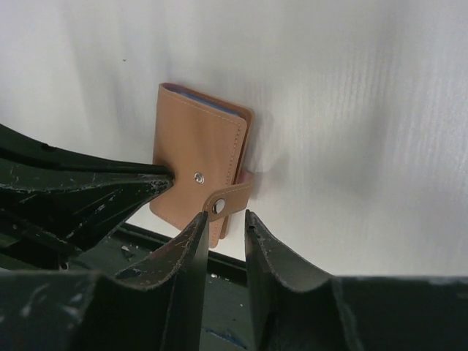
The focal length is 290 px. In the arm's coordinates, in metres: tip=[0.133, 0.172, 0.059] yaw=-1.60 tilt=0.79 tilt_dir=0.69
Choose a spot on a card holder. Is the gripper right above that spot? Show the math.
Card holder: pixel (202, 133)
Spot straight below the gripper: (271, 188)
Gap right in the picture ≈ -0.042 m
Gap up in the picture ≈ 0.036 m
Picture right, in the arm's axes = (cos(yaw), sin(yaw)) = (cos(-1.60), sin(-1.60)) = (-0.029, -1.000)
Picture up, in the arm's axes = (-sin(yaw), cos(yaw)) = (1.000, -0.029)
Move = gap right * picture right + gap up * picture up = -0.042 * (-0.029, -1.000) + 0.036 * (1.000, -0.029) = (0.037, 0.041) m
Goal = tip + move = (0.133, 0.172) + (0.037, 0.041) = (0.170, 0.213) m
Distance to move = sqrt(0.037^2 + 0.041^2) = 0.055 m
Lined up (within 0.02 m)? 0.055 >= 0.02, so no
